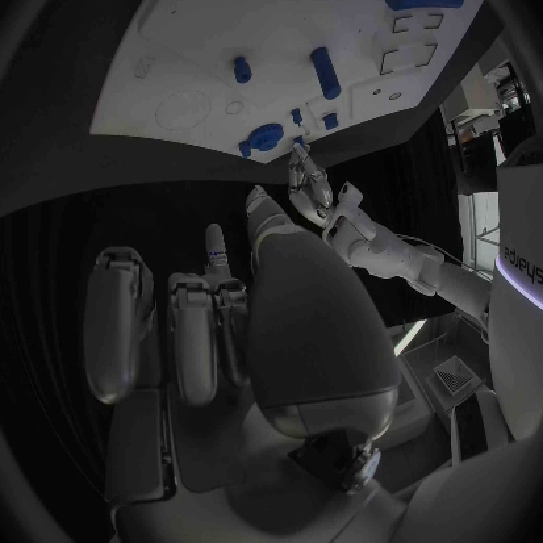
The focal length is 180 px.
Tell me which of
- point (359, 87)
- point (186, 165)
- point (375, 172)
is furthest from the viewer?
point (375, 172)

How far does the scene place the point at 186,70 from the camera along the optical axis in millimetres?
97

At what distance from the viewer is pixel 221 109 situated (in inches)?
6.68

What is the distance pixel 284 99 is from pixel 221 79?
0.367 feet

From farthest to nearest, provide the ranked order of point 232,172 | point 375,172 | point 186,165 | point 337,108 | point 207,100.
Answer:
point 375,172, point 232,172, point 186,165, point 337,108, point 207,100

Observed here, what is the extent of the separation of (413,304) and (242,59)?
174.3cm

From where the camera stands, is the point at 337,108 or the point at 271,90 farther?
the point at 337,108

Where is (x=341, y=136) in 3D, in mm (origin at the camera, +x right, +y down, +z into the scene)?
(182, -270, 376)

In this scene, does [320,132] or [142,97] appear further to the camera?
[320,132]

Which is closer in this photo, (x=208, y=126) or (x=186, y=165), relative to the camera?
(x=208, y=126)

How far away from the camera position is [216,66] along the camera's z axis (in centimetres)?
9.4

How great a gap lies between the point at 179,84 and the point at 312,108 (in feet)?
0.61

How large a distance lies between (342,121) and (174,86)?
0.31 meters

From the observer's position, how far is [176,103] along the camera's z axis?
128 millimetres

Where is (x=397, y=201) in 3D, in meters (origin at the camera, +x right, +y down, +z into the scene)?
(1.043, -0.435, 1.198)

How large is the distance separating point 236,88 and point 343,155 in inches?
23.58

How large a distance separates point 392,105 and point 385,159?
1.24 meters

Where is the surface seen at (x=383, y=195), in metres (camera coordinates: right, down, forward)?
(0.913, -0.475, 1.219)

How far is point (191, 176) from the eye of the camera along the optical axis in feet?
1.12

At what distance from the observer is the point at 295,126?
27.5cm

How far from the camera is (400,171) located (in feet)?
3.72

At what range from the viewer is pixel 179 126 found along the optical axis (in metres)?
0.17

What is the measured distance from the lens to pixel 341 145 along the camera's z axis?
455 millimetres
